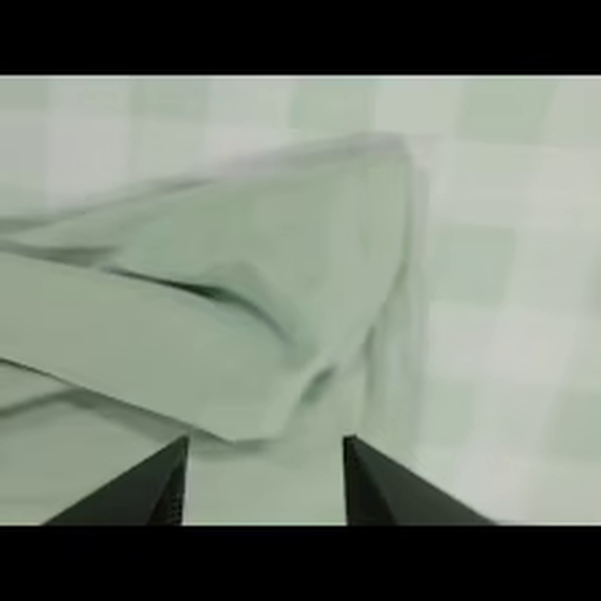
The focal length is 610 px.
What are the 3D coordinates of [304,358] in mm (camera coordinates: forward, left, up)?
(315, -22, -12)

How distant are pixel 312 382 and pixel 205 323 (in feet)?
0.210

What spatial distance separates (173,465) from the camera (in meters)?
0.169

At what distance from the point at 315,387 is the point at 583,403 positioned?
13.7cm

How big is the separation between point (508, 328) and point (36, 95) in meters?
0.265

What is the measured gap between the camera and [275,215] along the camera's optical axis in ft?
1.007

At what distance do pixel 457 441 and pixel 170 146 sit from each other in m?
0.214

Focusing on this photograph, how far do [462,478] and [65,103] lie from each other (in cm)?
28.4

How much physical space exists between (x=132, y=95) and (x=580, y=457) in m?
0.294

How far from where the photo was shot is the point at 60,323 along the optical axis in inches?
12.60

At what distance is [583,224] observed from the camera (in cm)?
29.6

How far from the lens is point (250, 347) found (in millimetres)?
316

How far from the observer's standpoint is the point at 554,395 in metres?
0.317

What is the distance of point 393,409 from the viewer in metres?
0.327

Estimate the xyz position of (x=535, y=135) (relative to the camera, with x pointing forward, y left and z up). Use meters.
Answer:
(0.289, -0.128, 0.093)

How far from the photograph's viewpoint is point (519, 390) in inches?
12.53

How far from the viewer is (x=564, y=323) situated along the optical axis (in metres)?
0.308

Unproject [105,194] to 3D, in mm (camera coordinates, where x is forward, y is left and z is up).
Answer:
(316, 79, 72)
